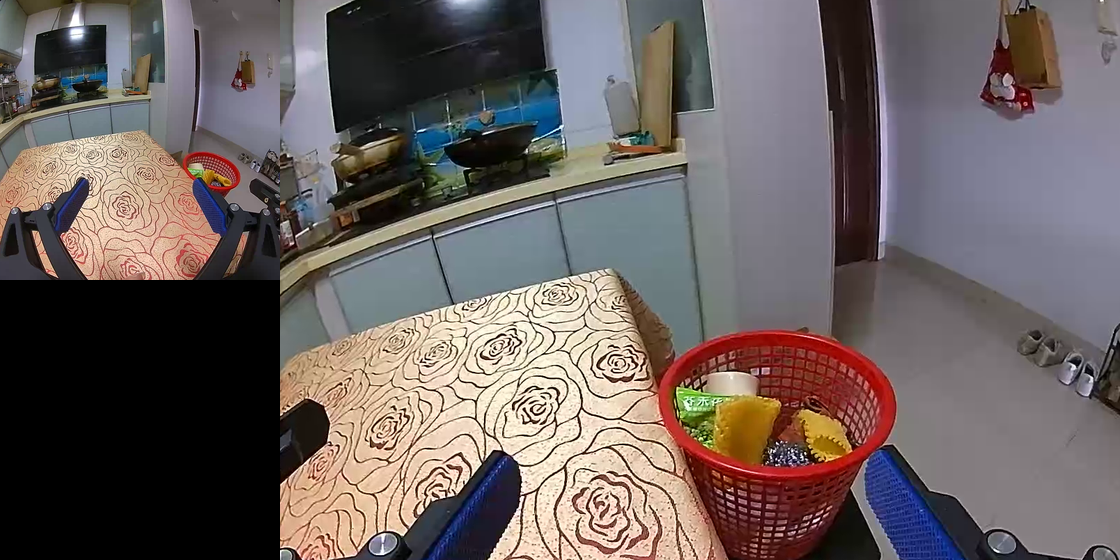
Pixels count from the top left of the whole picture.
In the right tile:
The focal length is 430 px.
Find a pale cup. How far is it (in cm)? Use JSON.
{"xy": [732, 381], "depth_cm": 40.1}
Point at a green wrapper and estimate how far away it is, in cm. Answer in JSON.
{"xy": [697, 403], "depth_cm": 37.4}
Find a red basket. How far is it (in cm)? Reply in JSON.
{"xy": [786, 513], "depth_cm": 32.3}
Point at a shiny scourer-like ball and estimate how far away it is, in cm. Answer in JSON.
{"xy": [783, 454], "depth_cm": 34.6}
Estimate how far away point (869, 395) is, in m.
0.379
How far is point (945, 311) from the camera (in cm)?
175.8
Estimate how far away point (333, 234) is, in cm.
110.5
